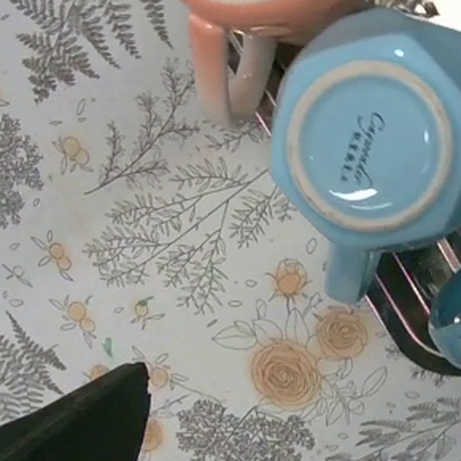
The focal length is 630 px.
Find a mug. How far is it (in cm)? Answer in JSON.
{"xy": [387, 135], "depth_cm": 17.3}
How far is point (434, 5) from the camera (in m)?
0.26
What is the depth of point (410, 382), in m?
0.32
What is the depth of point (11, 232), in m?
0.35
